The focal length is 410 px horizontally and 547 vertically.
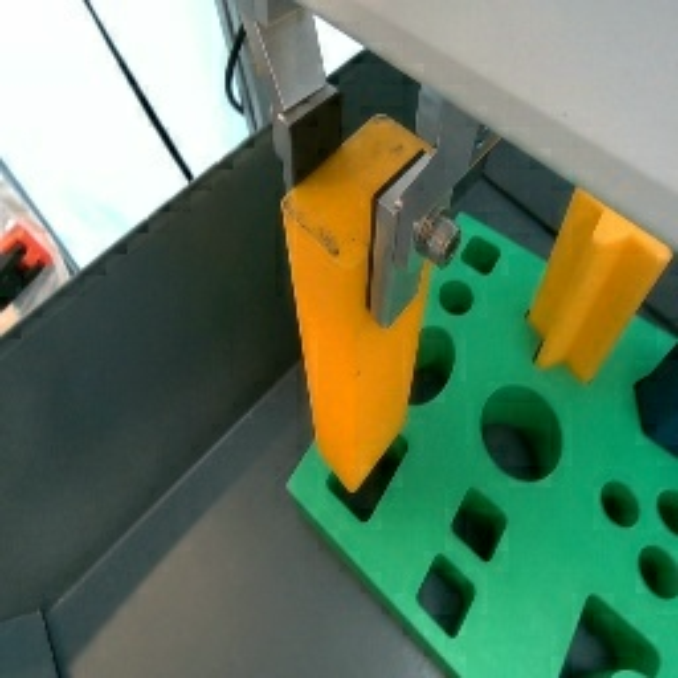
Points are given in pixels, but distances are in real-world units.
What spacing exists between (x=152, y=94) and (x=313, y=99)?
22.4 centimetres

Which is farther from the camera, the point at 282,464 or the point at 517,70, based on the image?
the point at 282,464

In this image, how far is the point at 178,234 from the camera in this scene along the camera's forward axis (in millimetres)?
271

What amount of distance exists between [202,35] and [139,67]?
51 millimetres

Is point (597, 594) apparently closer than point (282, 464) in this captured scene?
Yes

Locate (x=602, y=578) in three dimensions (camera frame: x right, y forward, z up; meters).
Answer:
(0.157, 0.236, -0.104)

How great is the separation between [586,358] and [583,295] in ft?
0.17

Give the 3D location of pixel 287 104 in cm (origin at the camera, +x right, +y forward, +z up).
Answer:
(-1.4, 13.4, 5.7)

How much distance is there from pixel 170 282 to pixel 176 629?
186mm

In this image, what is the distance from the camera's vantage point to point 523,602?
23.6 cm

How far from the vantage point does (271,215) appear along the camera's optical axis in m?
0.31

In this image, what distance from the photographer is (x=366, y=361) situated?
0.588ft

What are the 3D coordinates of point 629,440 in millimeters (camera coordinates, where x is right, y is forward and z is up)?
(193, 266, -50)

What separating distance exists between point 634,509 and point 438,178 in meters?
0.23

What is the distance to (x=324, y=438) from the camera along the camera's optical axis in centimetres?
24.1

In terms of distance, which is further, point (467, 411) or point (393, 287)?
point (467, 411)

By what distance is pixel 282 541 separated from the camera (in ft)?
1.02

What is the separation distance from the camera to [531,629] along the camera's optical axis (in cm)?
23.1

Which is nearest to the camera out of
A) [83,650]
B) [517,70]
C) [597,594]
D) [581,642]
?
[517,70]

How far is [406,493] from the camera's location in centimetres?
26.8

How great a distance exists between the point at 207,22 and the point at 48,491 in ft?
0.91

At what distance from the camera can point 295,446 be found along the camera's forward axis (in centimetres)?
34.1

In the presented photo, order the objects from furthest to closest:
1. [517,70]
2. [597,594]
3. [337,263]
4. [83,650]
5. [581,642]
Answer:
[83,650] > [581,642] > [597,594] > [337,263] > [517,70]
